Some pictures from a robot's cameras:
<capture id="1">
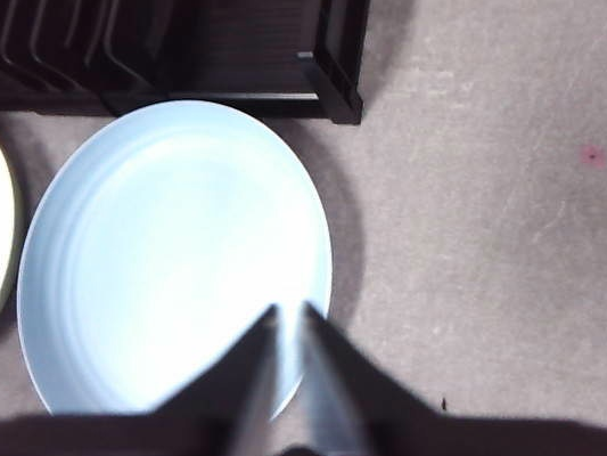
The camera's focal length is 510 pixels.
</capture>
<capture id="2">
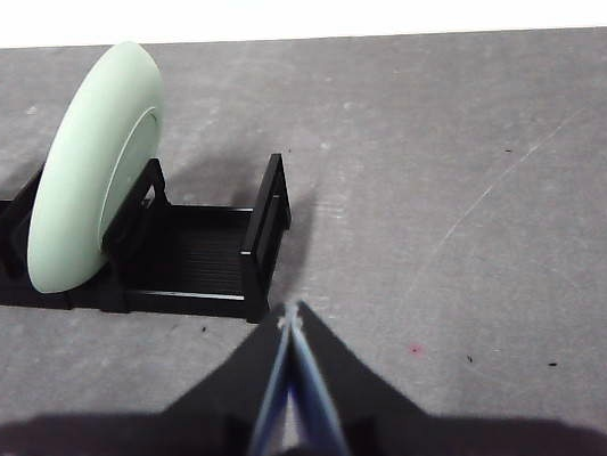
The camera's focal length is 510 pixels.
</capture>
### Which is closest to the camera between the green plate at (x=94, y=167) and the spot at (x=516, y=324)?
the green plate at (x=94, y=167)

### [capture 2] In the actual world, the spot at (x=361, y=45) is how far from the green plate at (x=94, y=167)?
approximately 51.4cm

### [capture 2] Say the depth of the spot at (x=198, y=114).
approximately 63.3cm

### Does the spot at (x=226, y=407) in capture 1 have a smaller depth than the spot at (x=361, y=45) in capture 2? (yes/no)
yes

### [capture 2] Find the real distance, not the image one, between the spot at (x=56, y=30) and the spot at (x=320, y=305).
approximately 69.4cm

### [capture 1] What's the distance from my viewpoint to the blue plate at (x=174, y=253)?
approximately 31.5cm

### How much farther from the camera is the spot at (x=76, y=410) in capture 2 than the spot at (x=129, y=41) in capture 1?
9.3cm

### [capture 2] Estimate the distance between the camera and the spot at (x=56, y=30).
approximately 81.7cm

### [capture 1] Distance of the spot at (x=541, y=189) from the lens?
approximately 24.6cm

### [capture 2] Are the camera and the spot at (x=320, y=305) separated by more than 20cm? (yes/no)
yes

